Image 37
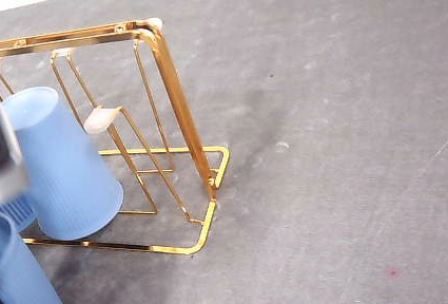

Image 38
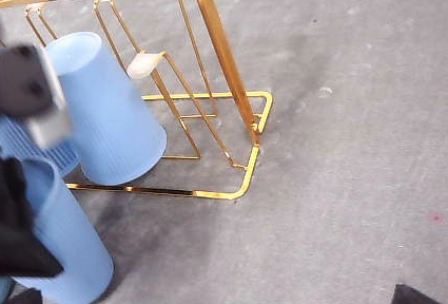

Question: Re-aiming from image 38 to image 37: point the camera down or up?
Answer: Up.

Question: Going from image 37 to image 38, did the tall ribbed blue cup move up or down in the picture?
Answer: Up.

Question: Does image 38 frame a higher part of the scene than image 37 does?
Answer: No.

